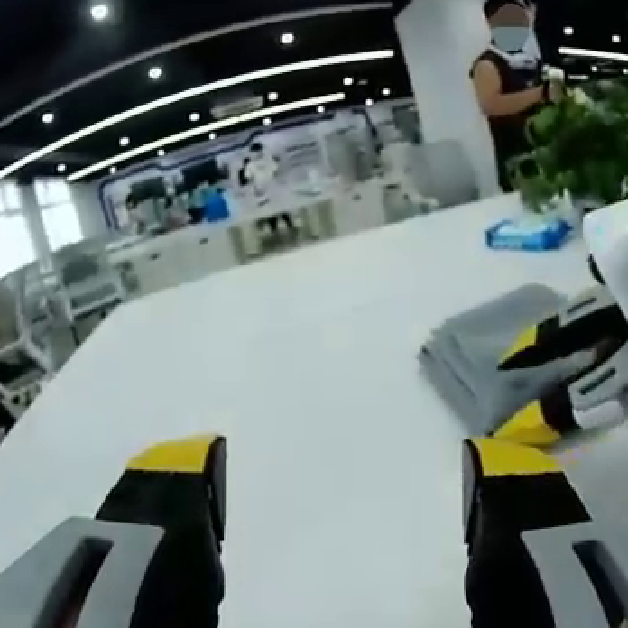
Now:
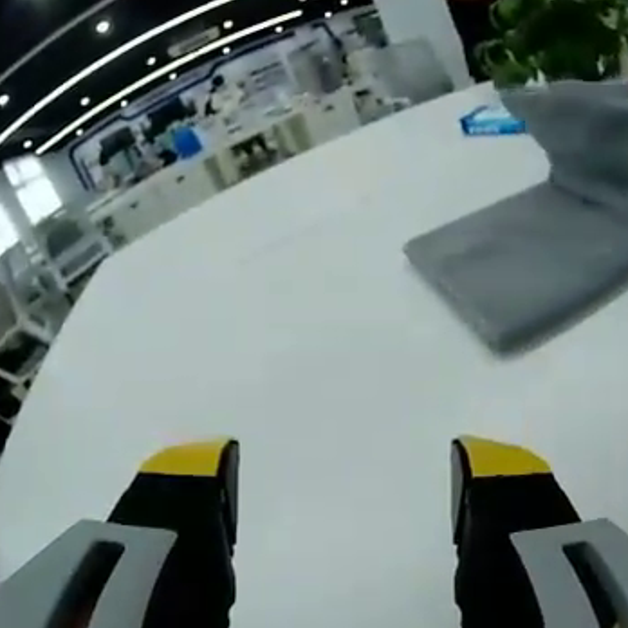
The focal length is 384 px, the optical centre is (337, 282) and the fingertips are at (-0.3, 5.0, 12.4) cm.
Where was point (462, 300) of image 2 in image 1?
[476, 392]
